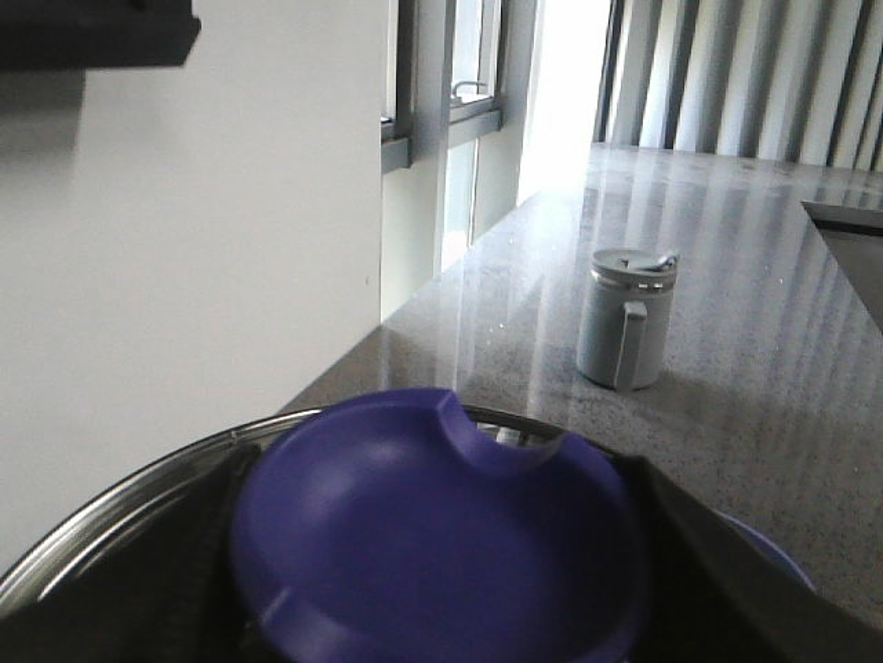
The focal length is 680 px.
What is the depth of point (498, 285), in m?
0.933
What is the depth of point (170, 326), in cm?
44.7
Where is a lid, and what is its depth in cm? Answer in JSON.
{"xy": [624, 265], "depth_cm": 68.0}
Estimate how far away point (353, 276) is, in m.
0.707
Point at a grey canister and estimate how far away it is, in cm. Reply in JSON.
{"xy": [621, 351], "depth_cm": 66.1}
